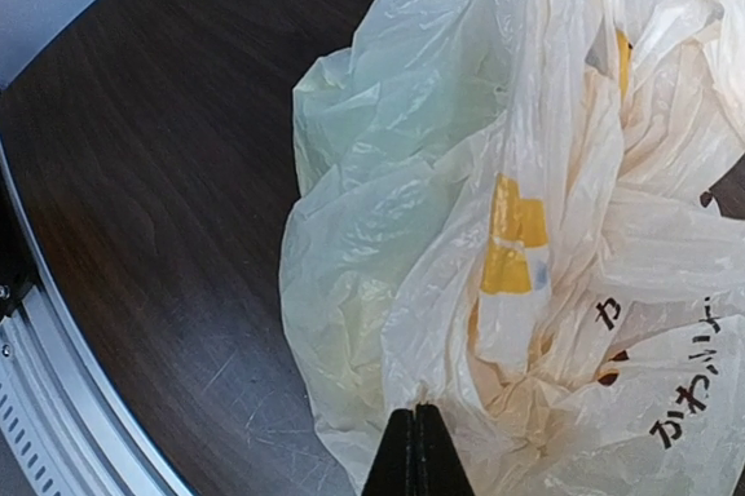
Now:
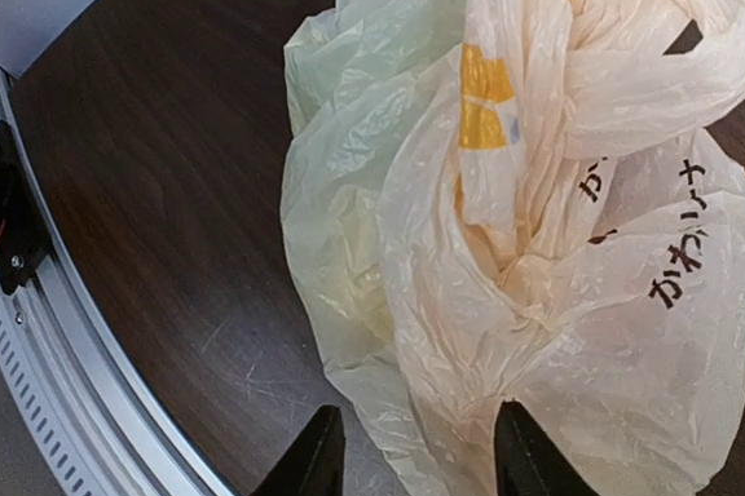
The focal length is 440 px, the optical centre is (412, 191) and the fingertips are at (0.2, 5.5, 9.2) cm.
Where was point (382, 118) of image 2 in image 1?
[392, 210]
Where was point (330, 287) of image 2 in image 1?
[328, 363]
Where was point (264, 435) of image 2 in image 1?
[265, 484]
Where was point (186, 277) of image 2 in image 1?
[181, 320]
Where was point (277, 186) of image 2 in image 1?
[275, 233]
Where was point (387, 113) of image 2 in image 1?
[397, 205]
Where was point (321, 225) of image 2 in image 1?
[321, 309]
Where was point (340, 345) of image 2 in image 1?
[335, 410]
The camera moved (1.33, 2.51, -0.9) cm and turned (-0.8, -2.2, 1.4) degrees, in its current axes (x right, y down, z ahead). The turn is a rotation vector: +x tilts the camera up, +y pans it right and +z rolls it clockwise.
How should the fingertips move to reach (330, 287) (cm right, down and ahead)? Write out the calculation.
Match in image 1: (328, 363)
Lens distortion: too large to triangulate
Depth by eye: about 15.9 cm
Right of the camera: about -3.1 cm
Down from the camera: about 3.6 cm
Offset = (right, down, depth) - fingertips = (-3.1, 3.6, 15.9) - (0.2, 5.5, 9.2) = (-3.3, -1.9, 6.7) cm
Would the fingertips close on that exact spot? no
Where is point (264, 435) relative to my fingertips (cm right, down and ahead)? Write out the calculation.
Match in image 1: (265, 484)
Lens distortion: too large to triangulate
Depth by eye: about 21.7 cm
Right of the camera: about -8.6 cm
Down from the camera: about 14.2 cm
Offset = (right, down, depth) - fingertips = (-8.6, 14.2, 21.7) - (0.2, 5.5, 9.2) = (-8.8, 8.7, 12.5) cm
Would the fingertips close on that exact spot? no
